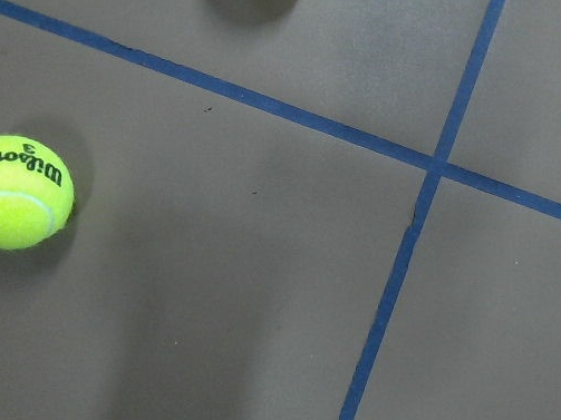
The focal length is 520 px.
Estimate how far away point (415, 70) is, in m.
0.354
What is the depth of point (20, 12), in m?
0.351
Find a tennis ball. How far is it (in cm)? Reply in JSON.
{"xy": [17, 185], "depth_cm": 29.0}
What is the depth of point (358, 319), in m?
0.346
